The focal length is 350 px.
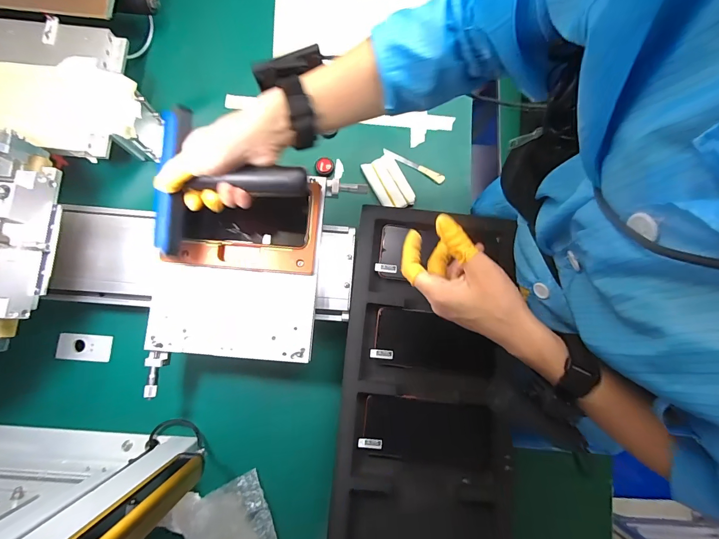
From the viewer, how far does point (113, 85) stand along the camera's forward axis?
46.8 cm

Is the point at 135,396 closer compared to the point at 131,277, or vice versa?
the point at 131,277

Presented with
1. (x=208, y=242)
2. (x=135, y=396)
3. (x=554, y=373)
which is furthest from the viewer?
(x=135, y=396)

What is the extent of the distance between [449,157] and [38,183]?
1.767ft

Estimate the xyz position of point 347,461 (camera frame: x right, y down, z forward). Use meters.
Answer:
(-0.015, 0.237, 0.432)

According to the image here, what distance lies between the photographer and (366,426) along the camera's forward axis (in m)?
0.448

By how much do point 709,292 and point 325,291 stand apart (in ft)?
1.188

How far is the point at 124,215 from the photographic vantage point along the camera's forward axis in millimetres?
478

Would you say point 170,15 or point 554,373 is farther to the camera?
point 170,15

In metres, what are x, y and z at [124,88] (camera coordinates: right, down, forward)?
(-0.319, -0.245, 0.475)

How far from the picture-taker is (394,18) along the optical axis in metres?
0.304

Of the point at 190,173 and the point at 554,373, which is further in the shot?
the point at 190,173

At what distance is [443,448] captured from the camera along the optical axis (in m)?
0.443

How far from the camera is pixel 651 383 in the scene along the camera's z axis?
21.7 cm

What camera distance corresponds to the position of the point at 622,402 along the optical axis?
0.901 ft

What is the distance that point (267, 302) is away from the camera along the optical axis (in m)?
0.434

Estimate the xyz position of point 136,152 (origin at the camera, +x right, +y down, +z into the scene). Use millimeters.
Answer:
(-327, -172, 512)

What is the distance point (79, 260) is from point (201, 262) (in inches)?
7.00

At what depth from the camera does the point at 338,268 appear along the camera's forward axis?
47.0 centimetres

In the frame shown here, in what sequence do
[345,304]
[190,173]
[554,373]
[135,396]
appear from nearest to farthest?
[554,373] → [190,173] → [345,304] → [135,396]

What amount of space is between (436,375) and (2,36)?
73.0cm

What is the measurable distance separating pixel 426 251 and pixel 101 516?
0.422m

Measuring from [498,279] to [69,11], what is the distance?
62.8cm
